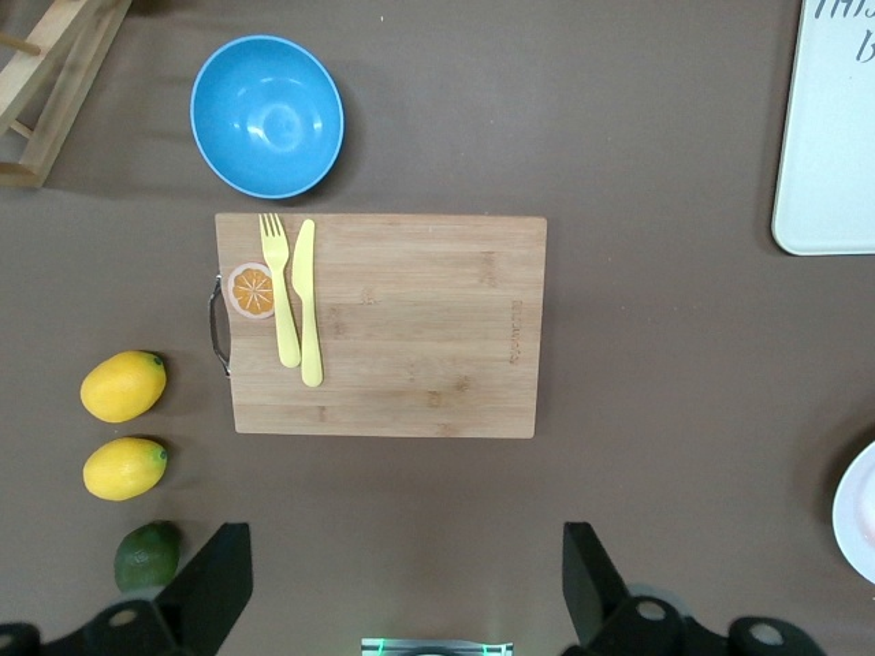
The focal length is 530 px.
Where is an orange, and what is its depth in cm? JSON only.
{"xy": [250, 286], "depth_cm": 53.4}
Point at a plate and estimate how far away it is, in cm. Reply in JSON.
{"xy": [855, 495], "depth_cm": 59.2}
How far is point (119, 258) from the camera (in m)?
0.54
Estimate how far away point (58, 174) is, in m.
0.52
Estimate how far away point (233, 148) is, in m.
0.49
